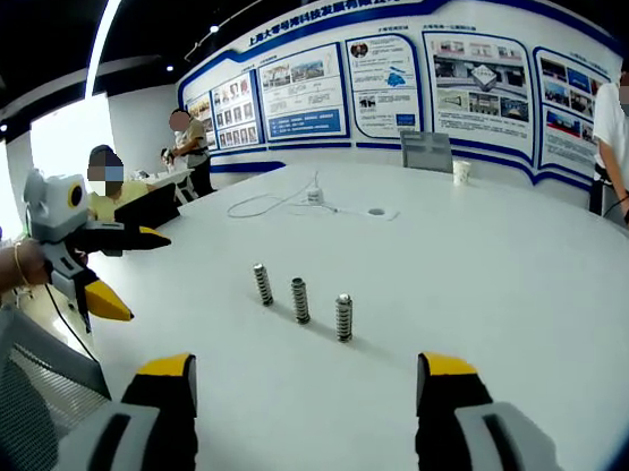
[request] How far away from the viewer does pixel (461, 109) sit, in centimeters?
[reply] 151.4 centimeters
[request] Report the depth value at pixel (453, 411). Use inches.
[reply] 2.3 inches
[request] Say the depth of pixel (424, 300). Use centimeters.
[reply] 27.4 centimeters
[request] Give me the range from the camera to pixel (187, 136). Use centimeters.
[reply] 217.8 centimeters
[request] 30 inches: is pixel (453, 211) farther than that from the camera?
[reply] no
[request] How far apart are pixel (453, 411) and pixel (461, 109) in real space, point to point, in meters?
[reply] 2.194 meters
